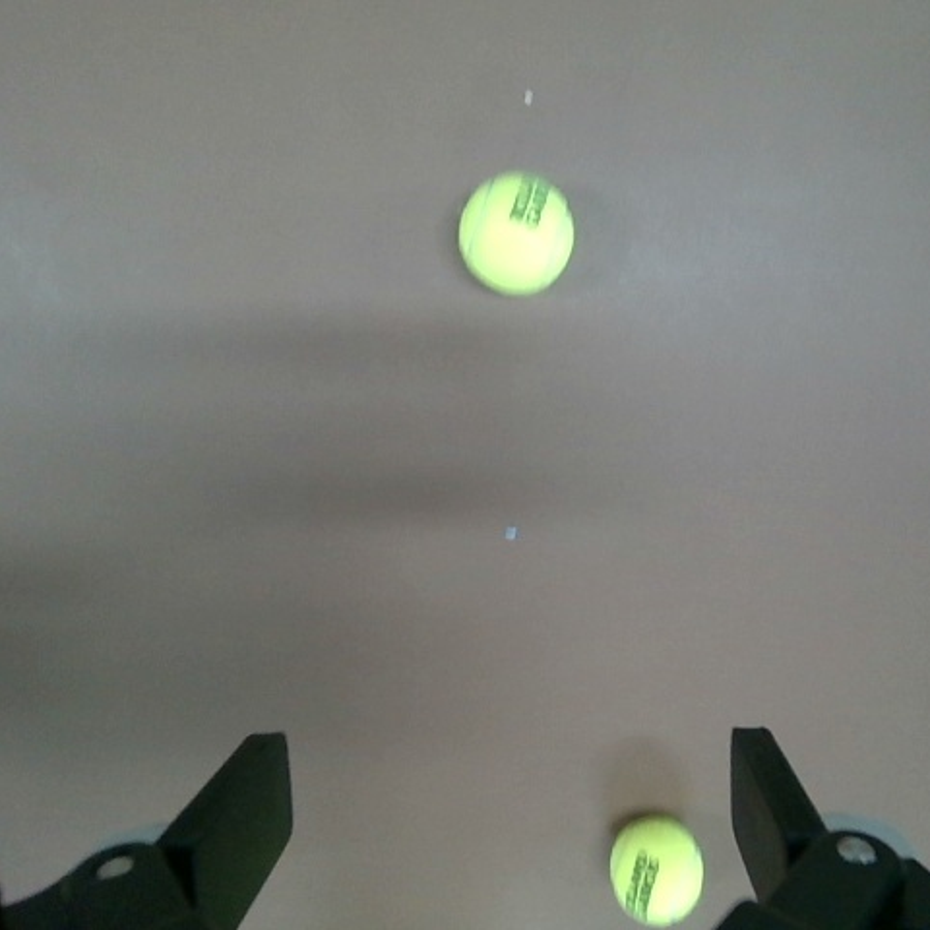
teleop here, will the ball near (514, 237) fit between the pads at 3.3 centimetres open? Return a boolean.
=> False
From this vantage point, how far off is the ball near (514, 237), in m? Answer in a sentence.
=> The camera sees the ball near (514, 237) at a depth of 0.424 metres.
